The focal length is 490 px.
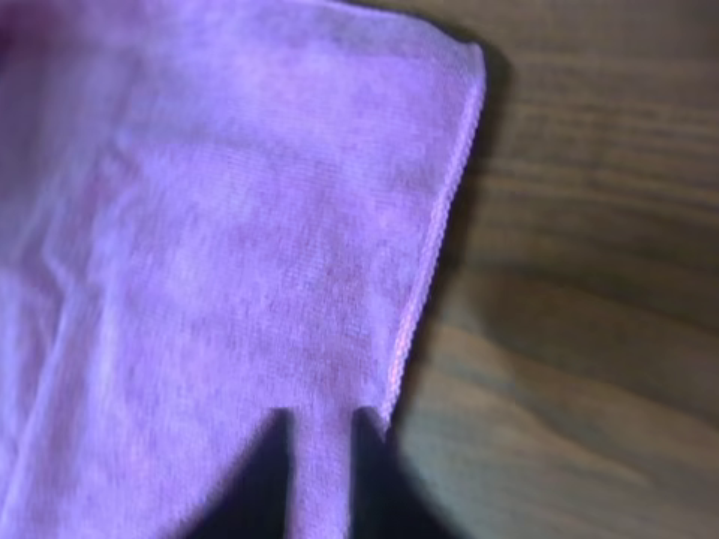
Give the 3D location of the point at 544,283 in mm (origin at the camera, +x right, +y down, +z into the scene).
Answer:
(58, 4, 158)

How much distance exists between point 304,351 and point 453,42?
12.2cm

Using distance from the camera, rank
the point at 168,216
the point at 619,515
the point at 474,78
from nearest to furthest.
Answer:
the point at 619,515 → the point at 474,78 → the point at 168,216

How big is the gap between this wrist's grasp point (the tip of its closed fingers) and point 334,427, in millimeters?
76

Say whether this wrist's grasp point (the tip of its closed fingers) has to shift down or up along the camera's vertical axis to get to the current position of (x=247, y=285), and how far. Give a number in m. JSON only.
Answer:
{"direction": "up", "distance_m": 0.028}

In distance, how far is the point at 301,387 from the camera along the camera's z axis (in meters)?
0.173

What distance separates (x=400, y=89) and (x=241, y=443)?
0.465ft

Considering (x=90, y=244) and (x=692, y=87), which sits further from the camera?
(x=90, y=244)

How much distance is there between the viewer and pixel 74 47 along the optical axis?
0.219 meters

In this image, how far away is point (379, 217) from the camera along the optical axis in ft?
0.565

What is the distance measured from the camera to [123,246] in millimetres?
197

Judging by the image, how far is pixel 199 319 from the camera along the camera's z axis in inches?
7.25

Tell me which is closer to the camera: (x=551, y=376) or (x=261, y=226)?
(x=551, y=376)

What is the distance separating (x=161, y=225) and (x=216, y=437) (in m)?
0.087

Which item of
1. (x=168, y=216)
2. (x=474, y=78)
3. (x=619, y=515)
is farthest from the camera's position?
(x=168, y=216)

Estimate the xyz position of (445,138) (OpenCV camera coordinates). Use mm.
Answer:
(29, -45, 170)

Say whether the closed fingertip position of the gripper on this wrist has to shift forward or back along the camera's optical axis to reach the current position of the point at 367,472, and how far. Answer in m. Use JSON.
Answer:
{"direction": "back", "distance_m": 0.025}

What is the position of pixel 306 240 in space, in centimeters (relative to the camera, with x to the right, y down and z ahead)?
(-2.0, -1.1, 17.5)

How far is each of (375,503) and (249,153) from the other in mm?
153

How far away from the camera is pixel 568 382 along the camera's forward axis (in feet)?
0.504

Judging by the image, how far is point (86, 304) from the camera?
199 millimetres

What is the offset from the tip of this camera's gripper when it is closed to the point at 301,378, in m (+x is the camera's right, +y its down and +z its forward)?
(-0.013, 0.004, 0.078)

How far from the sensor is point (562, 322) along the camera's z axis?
15.6 cm

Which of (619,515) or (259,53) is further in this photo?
(259,53)

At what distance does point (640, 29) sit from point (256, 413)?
0.182 metres

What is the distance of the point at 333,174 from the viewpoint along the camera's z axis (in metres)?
0.178

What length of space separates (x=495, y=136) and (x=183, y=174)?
4.72 inches
